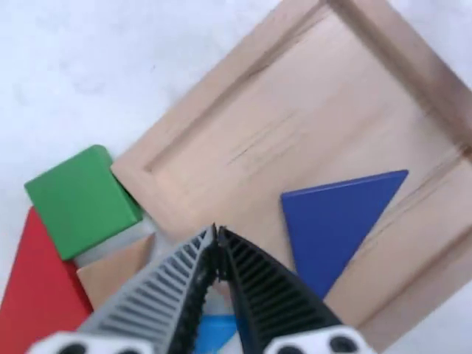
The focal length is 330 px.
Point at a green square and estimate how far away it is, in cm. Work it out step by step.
Pixel: (82, 198)
Edges: (62, 162), (105, 240)
Apparent span = sqrt((105 - 62)^2 + (240 - 162)^2) = 89 px
Real span ≈ 3.5 cm
Distance = focal length * real span / apparent span = 330 * 3.5 / 89 = 13.0 cm
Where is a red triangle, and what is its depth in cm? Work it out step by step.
Pixel: (29, 296)
Edges: (9, 278), (90, 302)
Apparent span = sqrt((90 - 9)^2 + (302 - 278)^2) = 84 px
Real span ≈ 3.5 cm
Distance = focal length * real span / apparent span = 330 * 3.5 / 84 = 13.8 cm
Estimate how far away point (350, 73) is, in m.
0.125
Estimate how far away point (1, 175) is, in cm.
14.6
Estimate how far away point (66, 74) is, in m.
0.140
